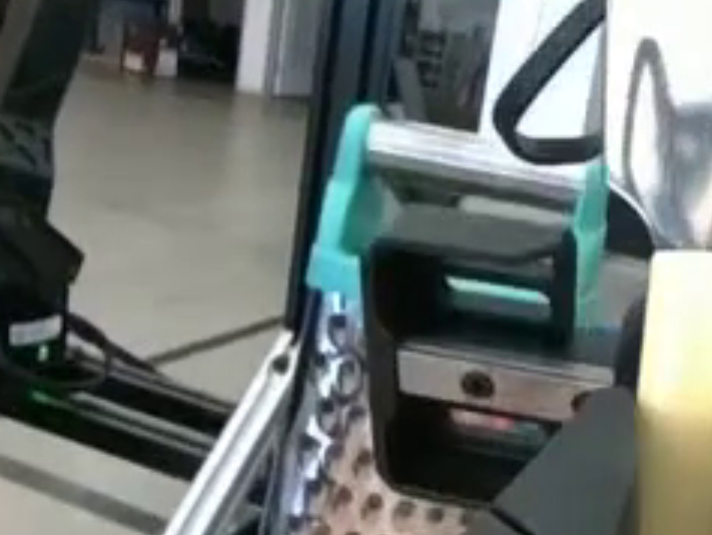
what depth is the blade at 674,16 at
Measure in inches. Return JSON.

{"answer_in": 4}

Camera distance of point 280,392? Measure in inches. Return JSON.

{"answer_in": 21}

how far point 476,383 from the blade at 674,16
Measure in inches. Return JSON.

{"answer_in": 3}

Work out how far point 31,103 is from the camera's viewpoint. Measure in inches. Return JSON.

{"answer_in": 26}

Out of point 476,383 and point 557,497, which one is the farther away? Return JSON.

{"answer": "point 476,383"}

Where along the depth axis is point 325,473, counting from the camera? Measure in inches. Return JSON.

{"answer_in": 16}

